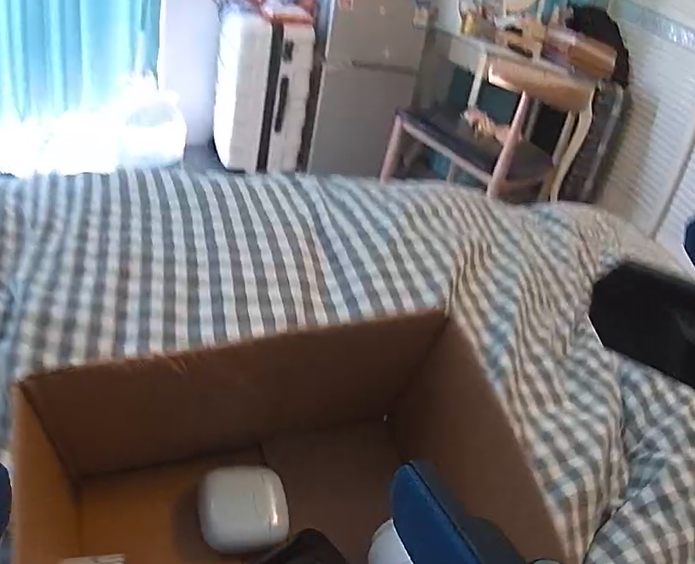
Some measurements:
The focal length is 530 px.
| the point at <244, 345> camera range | 232 millimeters. |
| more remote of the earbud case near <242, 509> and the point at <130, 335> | The point at <130, 335>. |
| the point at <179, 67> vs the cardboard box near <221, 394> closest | The cardboard box near <221, 394>. |
